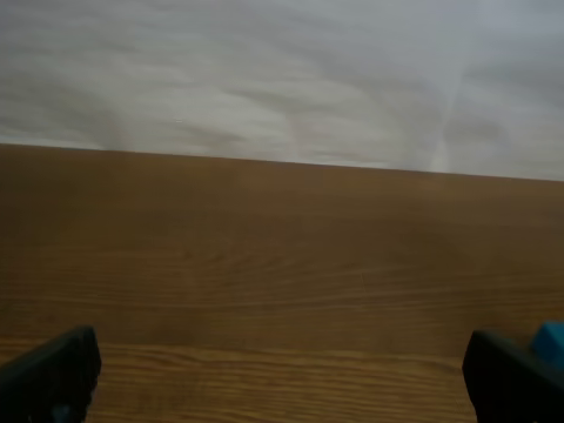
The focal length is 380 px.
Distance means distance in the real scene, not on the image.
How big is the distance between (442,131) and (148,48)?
1.534 ft

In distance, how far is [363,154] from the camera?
634 mm

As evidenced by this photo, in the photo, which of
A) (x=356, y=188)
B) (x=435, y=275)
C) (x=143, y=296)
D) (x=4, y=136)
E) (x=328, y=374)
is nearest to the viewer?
(x=328, y=374)

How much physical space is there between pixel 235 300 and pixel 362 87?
39.0 cm

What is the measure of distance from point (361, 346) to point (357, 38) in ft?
1.407

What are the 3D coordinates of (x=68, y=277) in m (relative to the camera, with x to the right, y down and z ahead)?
(-0.204, 0.063, 0.359)

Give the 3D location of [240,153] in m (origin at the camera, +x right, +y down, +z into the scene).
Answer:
(-0.069, -0.096, 0.633)

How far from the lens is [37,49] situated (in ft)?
1.794

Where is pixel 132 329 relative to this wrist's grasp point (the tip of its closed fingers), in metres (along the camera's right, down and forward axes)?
(-0.123, 0.062, 0.215)

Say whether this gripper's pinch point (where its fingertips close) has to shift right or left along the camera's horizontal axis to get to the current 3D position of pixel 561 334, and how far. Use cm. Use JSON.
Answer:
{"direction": "right", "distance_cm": 22.8}

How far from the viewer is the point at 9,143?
0.617 m

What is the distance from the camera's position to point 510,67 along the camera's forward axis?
564mm

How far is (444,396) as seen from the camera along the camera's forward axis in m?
0.280

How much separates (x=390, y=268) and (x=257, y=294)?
149mm

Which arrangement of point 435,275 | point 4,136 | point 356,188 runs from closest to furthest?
point 435,275
point 356,188
point 4,136

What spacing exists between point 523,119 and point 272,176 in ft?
1.338

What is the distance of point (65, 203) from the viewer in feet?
1.548

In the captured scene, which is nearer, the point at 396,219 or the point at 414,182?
the point at 396,219

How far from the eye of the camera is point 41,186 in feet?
1.660

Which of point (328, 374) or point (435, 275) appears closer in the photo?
point (328, 374)

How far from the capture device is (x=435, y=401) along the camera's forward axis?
27.6cm

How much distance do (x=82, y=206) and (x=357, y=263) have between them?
1.118 feet

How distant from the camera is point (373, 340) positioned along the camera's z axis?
12.67 inches

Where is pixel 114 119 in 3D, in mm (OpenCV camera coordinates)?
(-266, -147, 600)

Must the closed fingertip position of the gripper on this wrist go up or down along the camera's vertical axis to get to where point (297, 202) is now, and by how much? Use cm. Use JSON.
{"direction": "up", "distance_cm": 4.8}

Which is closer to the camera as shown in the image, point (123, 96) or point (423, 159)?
point (123, 96)

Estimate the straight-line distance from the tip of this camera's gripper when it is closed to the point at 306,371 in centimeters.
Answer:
21.3
